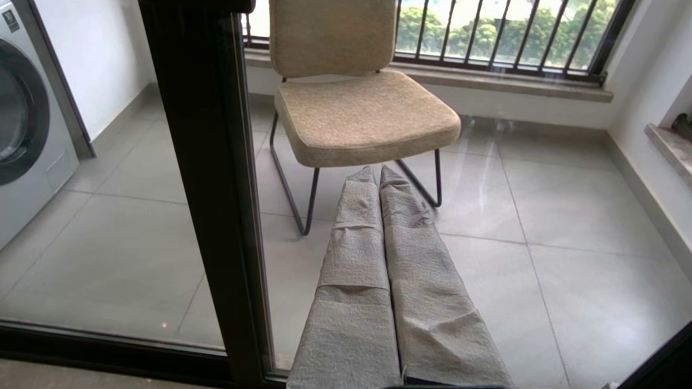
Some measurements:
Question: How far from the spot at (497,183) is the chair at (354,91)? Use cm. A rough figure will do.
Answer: About 78 centimetres, straight-line.

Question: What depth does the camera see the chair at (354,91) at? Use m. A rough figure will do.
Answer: About 1.73 metres.

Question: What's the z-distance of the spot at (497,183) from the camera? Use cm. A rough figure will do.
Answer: That's 193 centimetres.

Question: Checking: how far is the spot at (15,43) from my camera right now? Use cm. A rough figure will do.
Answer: Maybe 142 centimetres.

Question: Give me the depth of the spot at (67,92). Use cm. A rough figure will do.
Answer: About 169 centimetres.

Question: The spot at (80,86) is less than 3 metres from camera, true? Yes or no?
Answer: Yes

